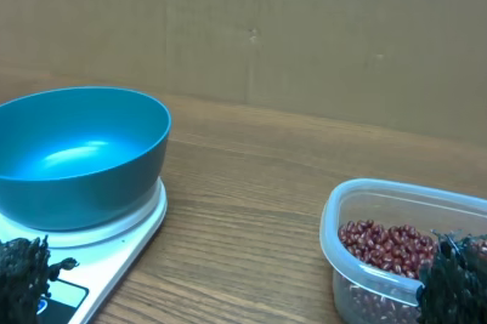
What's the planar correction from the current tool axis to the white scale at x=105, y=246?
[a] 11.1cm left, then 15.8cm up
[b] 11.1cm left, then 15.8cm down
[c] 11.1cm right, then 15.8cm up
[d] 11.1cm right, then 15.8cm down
[b]
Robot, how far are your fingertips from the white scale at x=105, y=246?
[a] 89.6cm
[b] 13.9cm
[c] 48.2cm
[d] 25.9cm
[d]
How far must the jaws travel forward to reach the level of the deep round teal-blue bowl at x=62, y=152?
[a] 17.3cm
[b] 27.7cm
[b]
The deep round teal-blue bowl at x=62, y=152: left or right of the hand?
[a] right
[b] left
[b]
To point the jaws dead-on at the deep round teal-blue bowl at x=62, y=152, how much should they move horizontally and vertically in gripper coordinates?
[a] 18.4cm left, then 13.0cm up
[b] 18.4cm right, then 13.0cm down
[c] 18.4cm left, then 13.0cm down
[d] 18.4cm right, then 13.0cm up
[c]
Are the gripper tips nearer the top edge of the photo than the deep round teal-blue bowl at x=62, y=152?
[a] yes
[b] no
[b]
